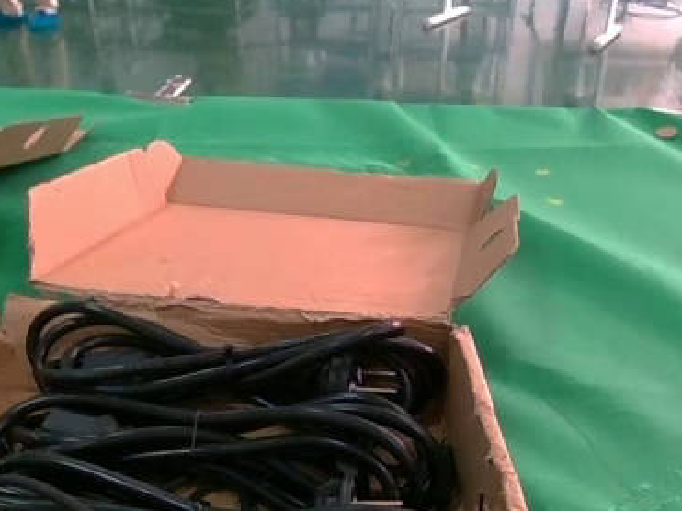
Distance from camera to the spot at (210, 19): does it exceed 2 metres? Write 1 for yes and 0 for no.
1
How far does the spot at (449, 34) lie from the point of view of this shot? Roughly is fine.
346 centimetres
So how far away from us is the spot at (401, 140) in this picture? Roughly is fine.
64 centimetres
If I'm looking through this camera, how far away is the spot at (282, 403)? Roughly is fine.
32 centimetres
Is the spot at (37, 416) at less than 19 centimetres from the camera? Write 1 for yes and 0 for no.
0
